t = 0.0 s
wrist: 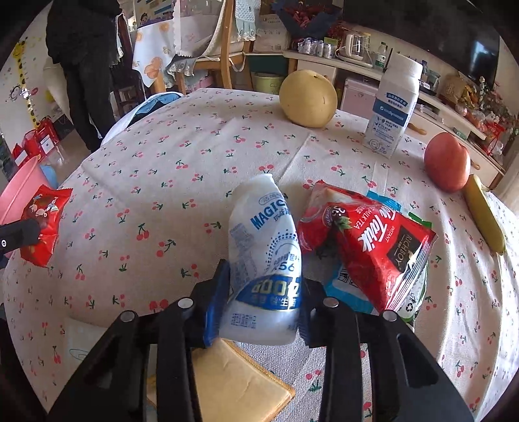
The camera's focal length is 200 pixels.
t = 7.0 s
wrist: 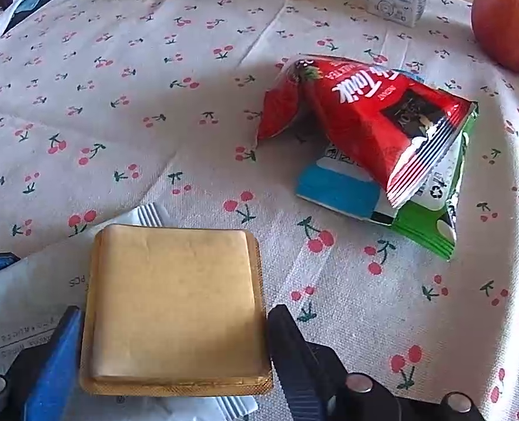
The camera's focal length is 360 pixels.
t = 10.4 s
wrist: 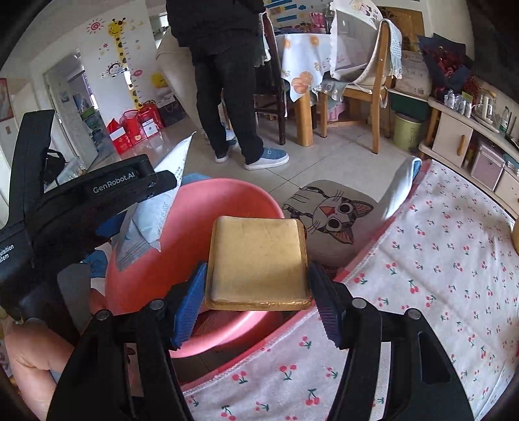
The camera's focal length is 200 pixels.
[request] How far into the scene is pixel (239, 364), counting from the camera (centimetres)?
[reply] 14.4
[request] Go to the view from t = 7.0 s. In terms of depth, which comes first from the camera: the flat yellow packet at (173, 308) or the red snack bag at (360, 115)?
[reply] flat yellow packet
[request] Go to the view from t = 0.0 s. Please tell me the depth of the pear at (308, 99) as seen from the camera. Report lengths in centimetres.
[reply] 20.8
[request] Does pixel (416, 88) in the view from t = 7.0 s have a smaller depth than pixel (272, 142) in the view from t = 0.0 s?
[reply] yes
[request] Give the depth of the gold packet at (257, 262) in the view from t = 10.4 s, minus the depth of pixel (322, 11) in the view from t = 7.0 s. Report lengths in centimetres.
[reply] -15.7
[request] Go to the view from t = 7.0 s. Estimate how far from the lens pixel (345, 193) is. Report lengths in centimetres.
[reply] 15.4
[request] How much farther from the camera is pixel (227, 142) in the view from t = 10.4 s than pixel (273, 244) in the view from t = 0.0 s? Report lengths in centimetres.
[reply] 128.7
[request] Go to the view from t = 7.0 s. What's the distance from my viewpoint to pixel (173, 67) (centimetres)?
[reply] 22.5
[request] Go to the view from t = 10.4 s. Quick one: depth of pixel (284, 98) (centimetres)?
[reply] 112.0
